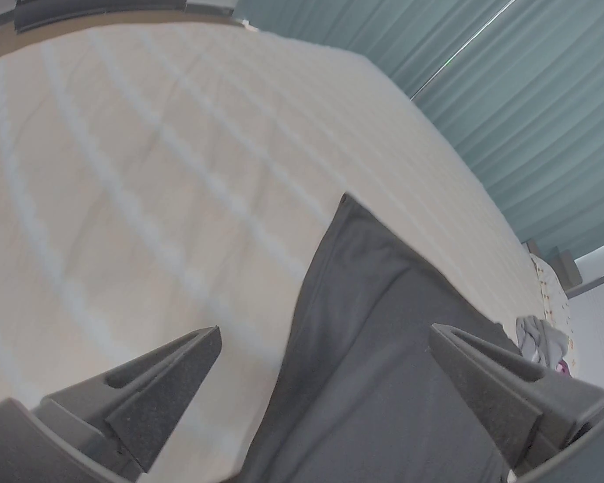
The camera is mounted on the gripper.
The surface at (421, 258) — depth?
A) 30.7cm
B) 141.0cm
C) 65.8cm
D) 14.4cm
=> A
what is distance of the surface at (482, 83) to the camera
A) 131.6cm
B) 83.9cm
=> B
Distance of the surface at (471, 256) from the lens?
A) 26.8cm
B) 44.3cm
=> B
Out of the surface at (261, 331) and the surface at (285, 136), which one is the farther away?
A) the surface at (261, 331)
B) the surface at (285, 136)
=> B
